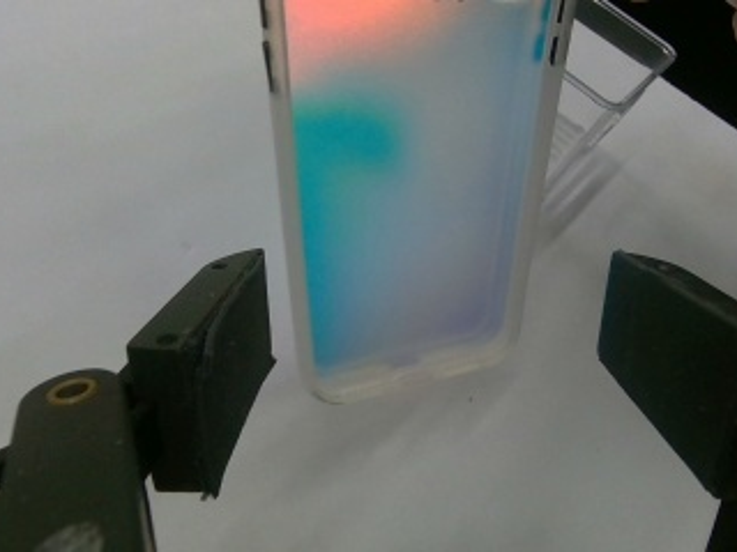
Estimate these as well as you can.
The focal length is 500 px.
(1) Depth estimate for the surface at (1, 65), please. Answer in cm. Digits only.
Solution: 24.6
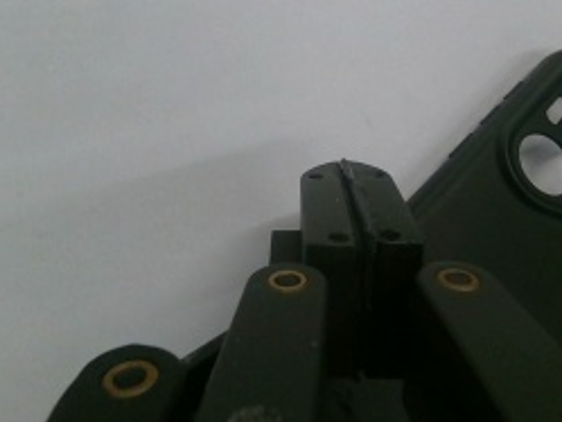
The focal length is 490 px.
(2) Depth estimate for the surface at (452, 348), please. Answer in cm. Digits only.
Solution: 6.2
